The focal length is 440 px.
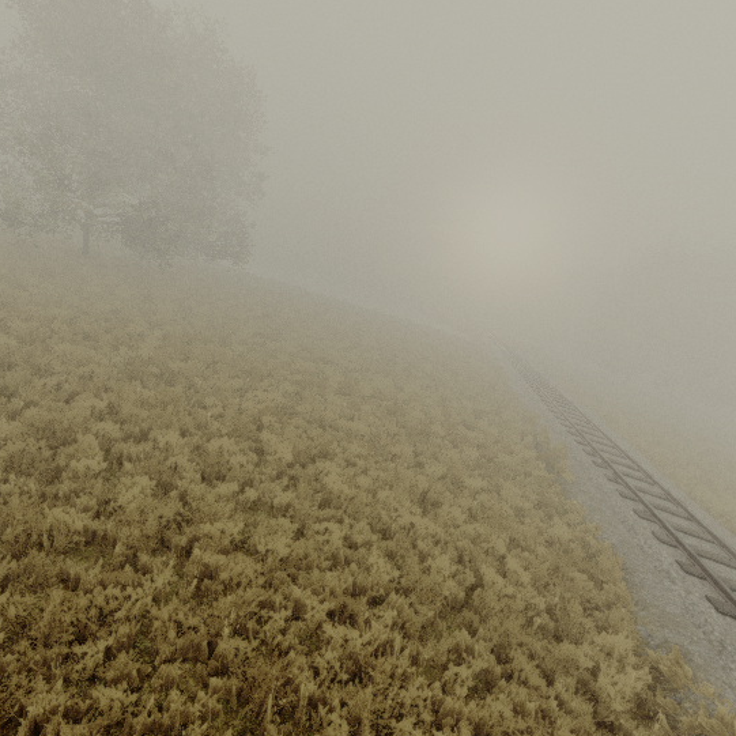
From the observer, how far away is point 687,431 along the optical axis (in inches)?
1198

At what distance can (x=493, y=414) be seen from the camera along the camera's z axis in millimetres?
19980

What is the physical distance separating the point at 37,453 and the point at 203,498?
8.97 feet

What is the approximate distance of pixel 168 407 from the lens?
9774mm

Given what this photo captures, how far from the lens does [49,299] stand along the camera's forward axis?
15.8m

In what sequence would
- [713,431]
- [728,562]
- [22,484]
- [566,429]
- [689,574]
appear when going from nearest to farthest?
[22,484] < [689,574] < [728,562] < [566,429] < [713,431]

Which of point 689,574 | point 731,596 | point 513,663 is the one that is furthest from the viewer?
point 689,574

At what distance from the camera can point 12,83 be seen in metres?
23.3

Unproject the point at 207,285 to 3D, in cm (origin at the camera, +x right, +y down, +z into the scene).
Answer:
(-1092, -565, 2948)

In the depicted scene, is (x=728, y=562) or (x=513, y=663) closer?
(x=513, y=663)

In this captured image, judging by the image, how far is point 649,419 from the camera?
30473 millimetres

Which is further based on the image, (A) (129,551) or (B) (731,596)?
(B) (731,596)

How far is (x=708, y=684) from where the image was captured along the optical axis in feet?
21.1

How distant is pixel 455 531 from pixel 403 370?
567 inches

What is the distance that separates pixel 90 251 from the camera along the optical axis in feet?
95.9

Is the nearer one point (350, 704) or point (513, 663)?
point (350, 704)

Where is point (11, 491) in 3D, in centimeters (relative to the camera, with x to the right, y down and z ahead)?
(-541, 188, 661)

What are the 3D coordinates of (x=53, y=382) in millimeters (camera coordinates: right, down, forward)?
(-7303, 347, 10090)

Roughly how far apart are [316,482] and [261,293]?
28.1 m

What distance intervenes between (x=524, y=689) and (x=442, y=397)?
13820 millimetres

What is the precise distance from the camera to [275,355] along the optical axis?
18.0 metres
